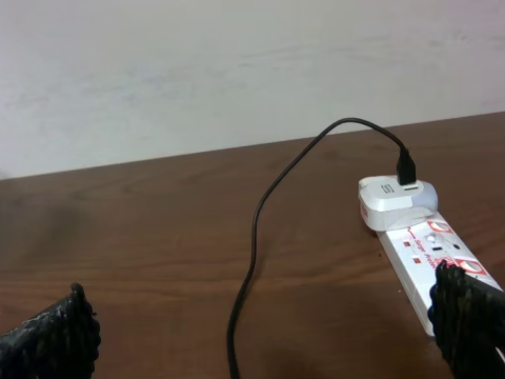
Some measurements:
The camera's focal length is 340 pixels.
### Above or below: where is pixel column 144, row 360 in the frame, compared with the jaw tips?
below

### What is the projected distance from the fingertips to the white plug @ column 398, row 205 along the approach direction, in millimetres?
214 millimetres

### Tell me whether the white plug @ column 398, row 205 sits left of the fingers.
no

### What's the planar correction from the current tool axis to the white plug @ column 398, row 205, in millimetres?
right 136 millimetres, then down 77 millimetres

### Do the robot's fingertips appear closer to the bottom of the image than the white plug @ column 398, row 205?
yes

